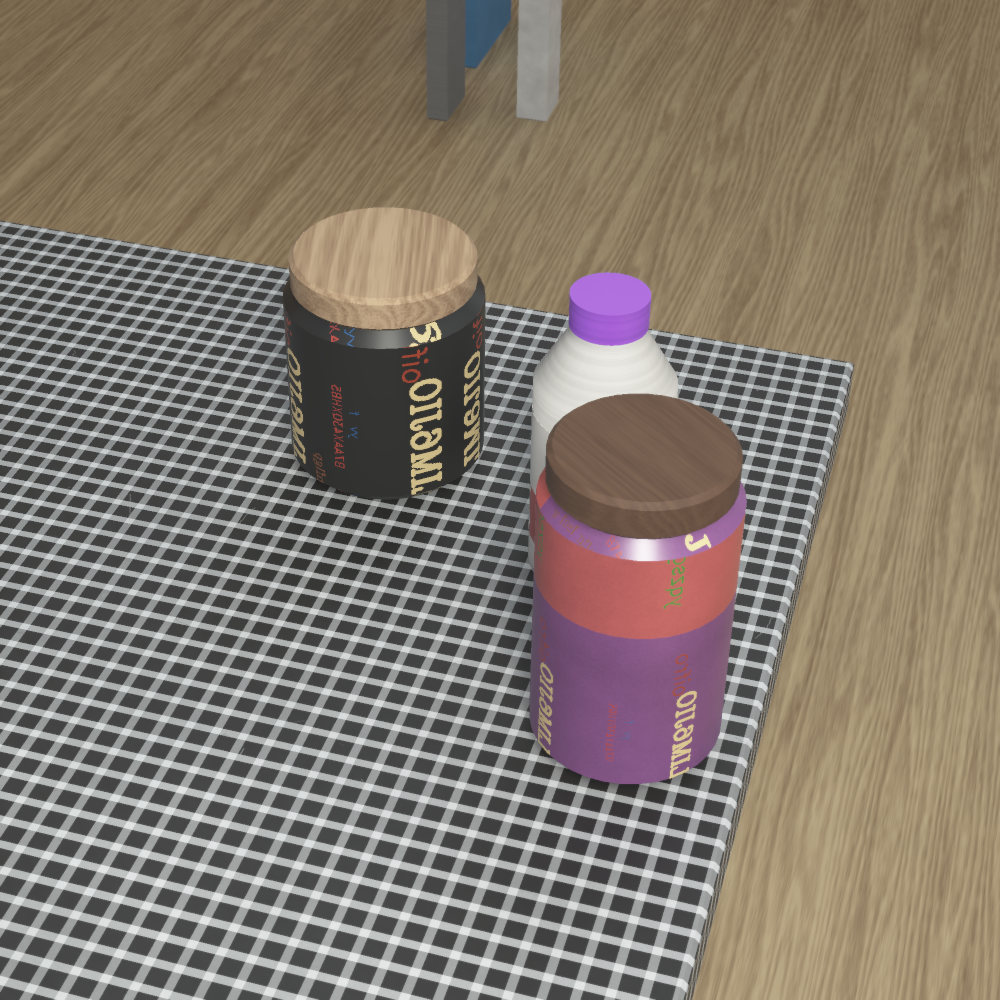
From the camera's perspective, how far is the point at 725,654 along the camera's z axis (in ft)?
2.174

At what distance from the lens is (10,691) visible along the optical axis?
2.346ft

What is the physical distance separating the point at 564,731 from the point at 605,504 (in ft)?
0.338

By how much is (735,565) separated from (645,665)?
45 mm

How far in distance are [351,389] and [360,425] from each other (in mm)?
17

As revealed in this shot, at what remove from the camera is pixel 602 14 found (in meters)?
3.193

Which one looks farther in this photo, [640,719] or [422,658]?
[422,658]

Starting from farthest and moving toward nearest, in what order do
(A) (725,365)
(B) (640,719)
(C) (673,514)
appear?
(A) (725,365), (B) (640,719), (C) (673,514)

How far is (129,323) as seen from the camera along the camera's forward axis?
917mm

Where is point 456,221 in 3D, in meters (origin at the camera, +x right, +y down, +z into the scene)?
(-0.060, -0.382, 2.637)

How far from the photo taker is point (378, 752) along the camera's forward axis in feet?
2.272

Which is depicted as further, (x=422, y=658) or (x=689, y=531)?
(x=422, y=658)

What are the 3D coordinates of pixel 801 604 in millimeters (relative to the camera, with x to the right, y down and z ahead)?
(315, 109, 2007)

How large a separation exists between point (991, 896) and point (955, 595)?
0.412 metres

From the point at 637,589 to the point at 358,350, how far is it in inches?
7.60

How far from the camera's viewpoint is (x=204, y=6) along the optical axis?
3197 mm

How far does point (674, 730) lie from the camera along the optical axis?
0.661m

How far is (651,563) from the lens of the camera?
2.009 feet

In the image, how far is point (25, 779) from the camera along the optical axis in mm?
680

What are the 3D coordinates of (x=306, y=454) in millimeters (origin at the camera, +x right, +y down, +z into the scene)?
(-81, -19, 809)

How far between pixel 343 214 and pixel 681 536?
259 mm

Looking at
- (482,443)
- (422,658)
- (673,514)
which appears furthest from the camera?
(482,443)

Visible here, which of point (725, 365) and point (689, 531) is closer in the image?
point (689, 531)
